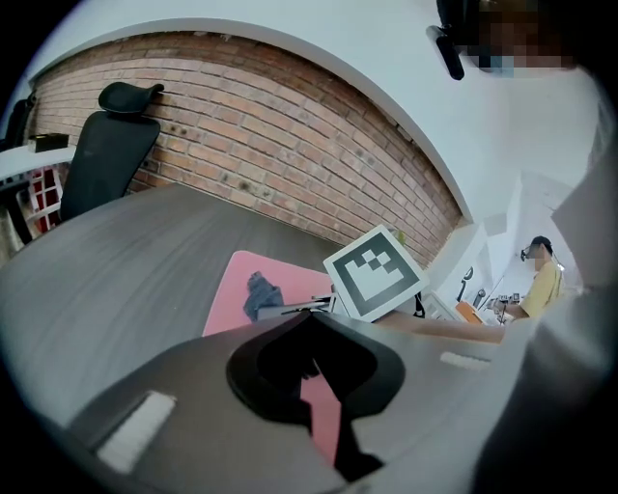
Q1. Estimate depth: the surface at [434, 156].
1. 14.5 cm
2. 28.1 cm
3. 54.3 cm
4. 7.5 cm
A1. 3

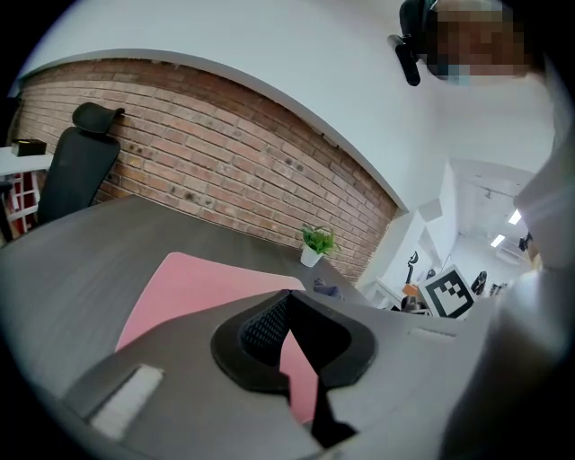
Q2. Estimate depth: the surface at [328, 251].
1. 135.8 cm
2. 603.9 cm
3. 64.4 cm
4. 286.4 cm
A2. 3

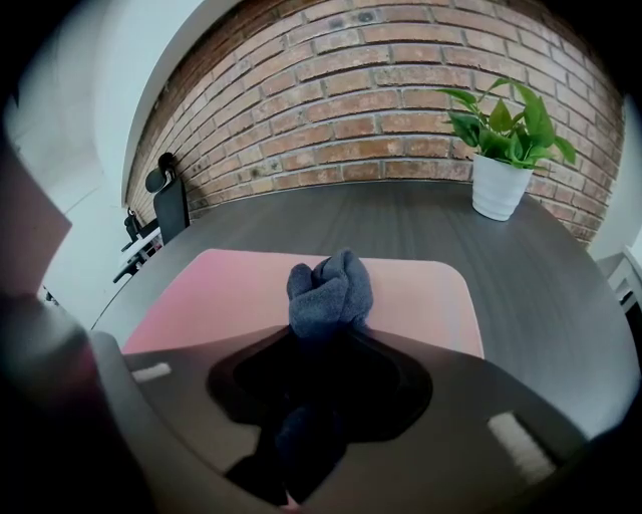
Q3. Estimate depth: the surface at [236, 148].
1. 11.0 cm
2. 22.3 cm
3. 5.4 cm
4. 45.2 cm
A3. 4

